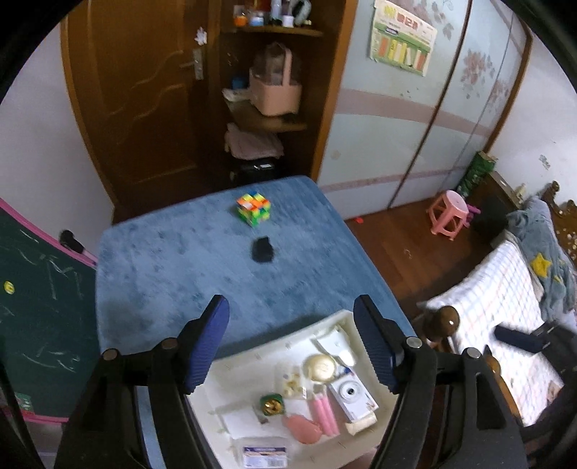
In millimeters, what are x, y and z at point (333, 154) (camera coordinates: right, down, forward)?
(203, -397, 951)

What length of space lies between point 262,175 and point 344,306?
92.5cm

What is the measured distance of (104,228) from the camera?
1064mm

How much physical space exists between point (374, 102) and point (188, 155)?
1155mm

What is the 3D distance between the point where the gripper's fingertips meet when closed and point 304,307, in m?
0.314

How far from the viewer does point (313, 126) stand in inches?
32.41

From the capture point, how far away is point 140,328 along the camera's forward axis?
35.2cm

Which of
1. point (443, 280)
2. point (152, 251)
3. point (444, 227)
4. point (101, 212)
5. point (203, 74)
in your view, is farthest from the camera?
point (444, 227)

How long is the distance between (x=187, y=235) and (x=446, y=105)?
147.5 cm

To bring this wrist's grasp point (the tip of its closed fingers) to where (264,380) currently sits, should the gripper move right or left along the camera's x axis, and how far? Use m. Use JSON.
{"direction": "left", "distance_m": 0.043}

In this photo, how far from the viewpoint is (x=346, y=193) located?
48.77 inches

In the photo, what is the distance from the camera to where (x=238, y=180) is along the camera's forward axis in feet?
3.969

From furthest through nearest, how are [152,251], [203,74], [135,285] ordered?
[203,74]
[152,251]
[135,285]

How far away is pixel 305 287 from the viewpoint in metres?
0.454

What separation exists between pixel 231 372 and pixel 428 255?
5.087 feet

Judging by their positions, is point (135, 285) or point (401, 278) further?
point (401, 278)

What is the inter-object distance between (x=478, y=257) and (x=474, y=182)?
2.724 feet

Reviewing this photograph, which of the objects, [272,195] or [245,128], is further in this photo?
[245,128]

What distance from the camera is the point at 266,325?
39.9 cm

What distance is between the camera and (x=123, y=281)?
0.400 meters

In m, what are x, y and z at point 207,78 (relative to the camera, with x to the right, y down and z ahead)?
(-0.448, -0.895, 0.917)

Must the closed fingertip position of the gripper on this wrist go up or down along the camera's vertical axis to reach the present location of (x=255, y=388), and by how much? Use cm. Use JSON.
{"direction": "down", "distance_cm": 22.3}

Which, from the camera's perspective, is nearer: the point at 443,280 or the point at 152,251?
the point at 152,251

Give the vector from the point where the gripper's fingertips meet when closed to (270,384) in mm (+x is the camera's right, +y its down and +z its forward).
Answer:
(-34, 217, 203)

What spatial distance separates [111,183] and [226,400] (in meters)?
1.536

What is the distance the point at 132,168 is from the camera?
3.716ft

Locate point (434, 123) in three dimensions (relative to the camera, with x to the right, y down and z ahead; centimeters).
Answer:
(87.2, -71.2, 98.7)
